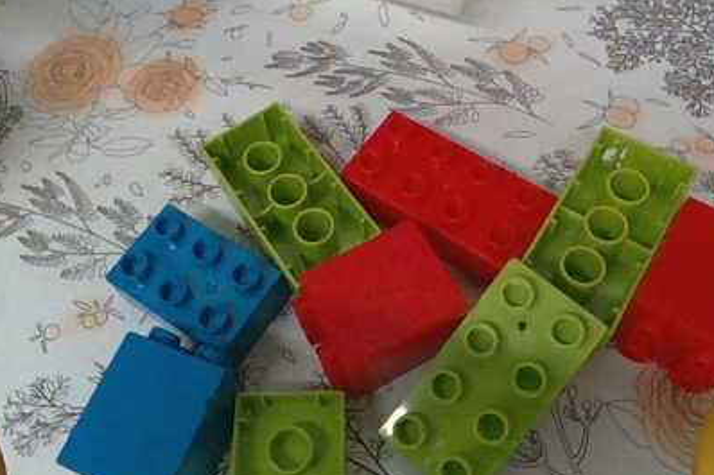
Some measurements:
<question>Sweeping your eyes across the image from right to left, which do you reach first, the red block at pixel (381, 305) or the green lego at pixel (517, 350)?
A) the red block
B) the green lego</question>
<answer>B)</answer>
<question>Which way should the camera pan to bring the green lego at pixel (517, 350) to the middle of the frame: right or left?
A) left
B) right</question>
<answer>B)</answer>
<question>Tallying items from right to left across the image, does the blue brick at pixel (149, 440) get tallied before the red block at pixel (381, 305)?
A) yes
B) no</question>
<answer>B)</answer>
